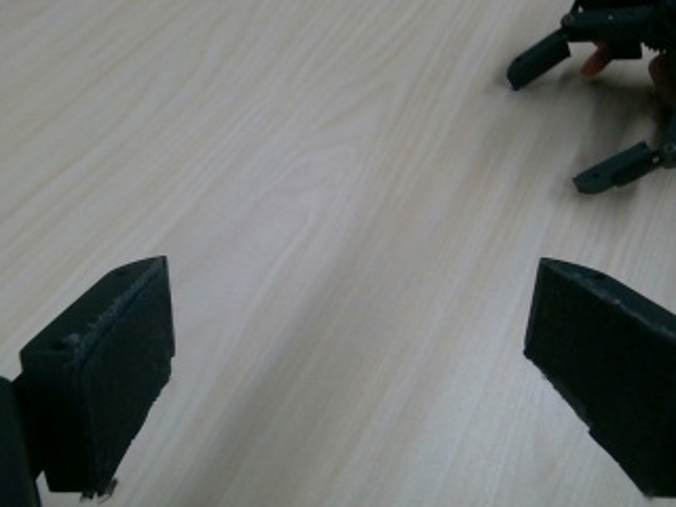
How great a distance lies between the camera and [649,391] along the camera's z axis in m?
0.071

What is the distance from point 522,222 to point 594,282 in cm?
20.7

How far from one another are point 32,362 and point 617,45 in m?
0.363

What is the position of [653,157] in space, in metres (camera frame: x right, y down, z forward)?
(0.175, -0.053, 0.263)

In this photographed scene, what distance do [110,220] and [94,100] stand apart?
9.5 centimetres

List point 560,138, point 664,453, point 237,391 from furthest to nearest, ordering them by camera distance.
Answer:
point 560,138 → point 237,391 → point 664,453

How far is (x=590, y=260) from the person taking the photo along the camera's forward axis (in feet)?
0.893

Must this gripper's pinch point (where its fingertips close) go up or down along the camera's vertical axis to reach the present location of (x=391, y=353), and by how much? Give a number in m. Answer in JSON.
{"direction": "down", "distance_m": 0.043}

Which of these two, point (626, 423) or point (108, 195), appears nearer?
point (626, 423)

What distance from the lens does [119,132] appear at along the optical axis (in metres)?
0.278

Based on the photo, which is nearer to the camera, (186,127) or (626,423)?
(626,423)

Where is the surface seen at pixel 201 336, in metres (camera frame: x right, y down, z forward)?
(-0.068, 0.042, 0.225)

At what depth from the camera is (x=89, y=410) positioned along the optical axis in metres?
0.062

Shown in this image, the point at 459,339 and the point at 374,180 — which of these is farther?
the point at 374,180

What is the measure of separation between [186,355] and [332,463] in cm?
8.5

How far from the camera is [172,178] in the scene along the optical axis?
0.265 meters

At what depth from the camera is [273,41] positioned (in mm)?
330

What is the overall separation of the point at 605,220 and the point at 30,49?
1.291 feet

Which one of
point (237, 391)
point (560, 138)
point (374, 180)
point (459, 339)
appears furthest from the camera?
point (560, 138)

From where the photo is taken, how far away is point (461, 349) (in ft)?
0.781

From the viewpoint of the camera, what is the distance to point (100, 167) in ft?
0.865

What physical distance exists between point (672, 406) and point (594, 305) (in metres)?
0.019

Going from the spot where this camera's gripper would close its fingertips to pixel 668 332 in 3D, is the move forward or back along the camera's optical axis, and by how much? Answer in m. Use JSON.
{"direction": "back", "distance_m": 0.045}

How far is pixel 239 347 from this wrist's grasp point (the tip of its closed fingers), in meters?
0.128

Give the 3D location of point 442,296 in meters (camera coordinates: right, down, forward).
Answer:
(0.056, 0.023, 0.251)

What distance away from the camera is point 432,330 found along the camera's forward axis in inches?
9.49

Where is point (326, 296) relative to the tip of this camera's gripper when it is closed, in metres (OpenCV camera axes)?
(-0.009, 0.015, 0.129)
